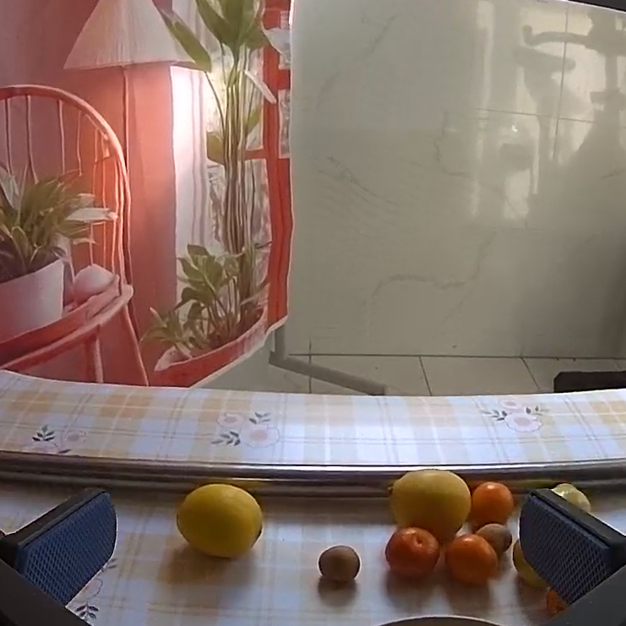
What is the distance between the camera and the lemon located at (216, 519)? Round it.
43cm

Can I get the width of the lemon located at (216, 519)? Round it.
6cm

How far back from the lens is the small brown fruit located at (338, 562)? Round it.
43cm

